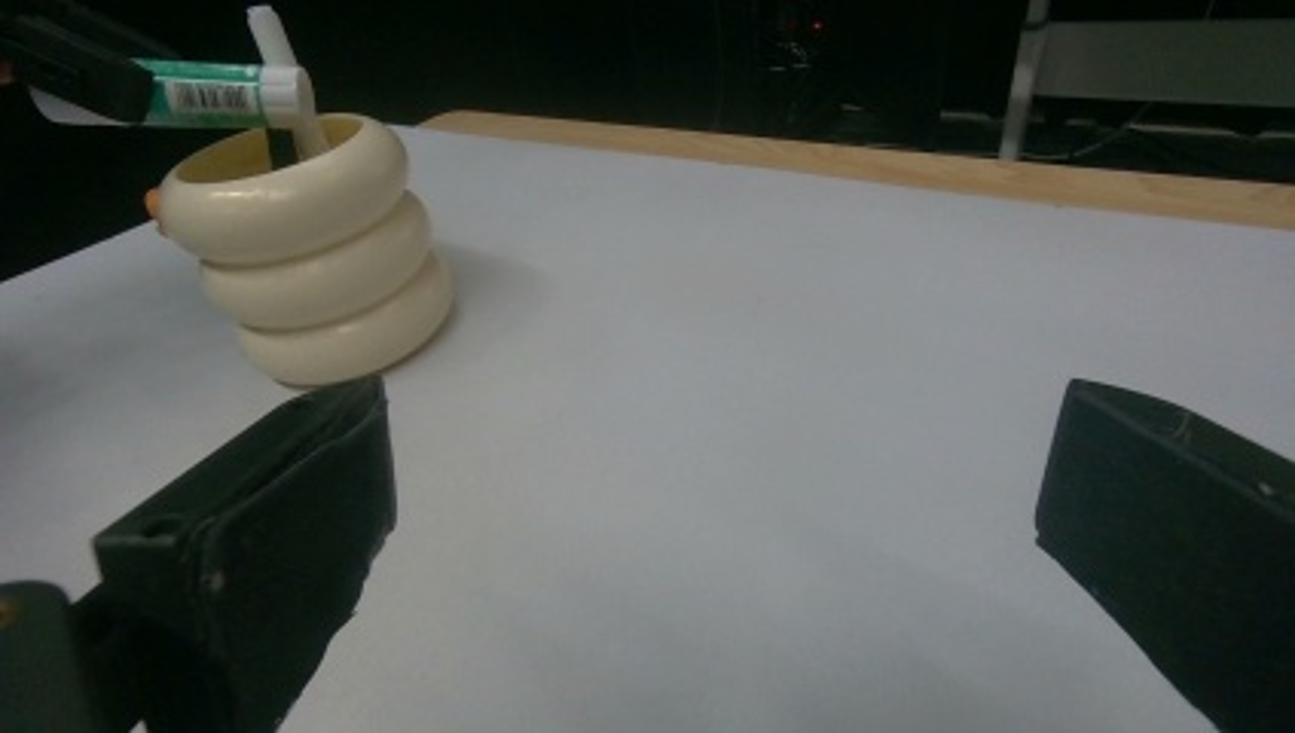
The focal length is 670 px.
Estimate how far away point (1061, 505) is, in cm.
8.3
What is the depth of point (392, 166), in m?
0.282
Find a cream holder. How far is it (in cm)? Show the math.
Pixel: (306, 233)
Endpoints: (206, 289), (424, 211)
Span in the image = √((424 - 206)² + (289 - 211)²) = 232 px
Real span ≈ 9.6 cm
Distance from the camera = focal length × real span / span in the image = 670 × 9.6 / 232 = 27.7 cm
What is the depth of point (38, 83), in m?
0.245
